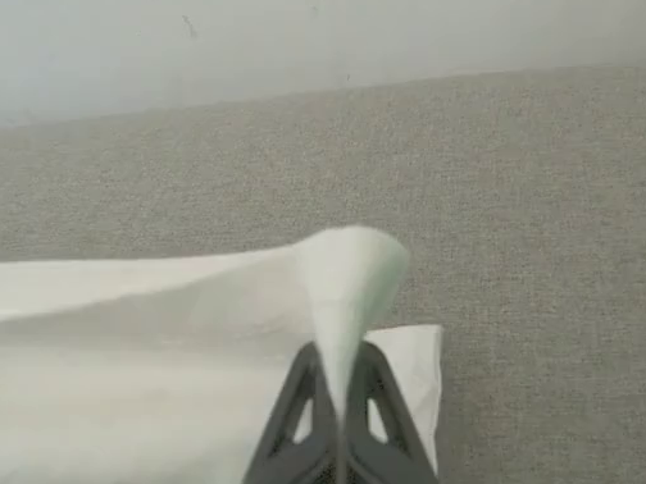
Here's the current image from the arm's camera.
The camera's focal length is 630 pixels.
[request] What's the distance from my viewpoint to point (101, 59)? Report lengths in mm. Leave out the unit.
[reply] 575
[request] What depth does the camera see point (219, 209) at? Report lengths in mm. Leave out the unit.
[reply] 331
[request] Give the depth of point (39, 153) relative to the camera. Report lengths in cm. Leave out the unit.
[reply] 42.4
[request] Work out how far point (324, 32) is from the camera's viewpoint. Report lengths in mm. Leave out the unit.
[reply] 517
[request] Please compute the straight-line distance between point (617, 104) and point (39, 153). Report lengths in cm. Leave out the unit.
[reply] 35.5
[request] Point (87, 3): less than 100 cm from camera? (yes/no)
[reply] yes
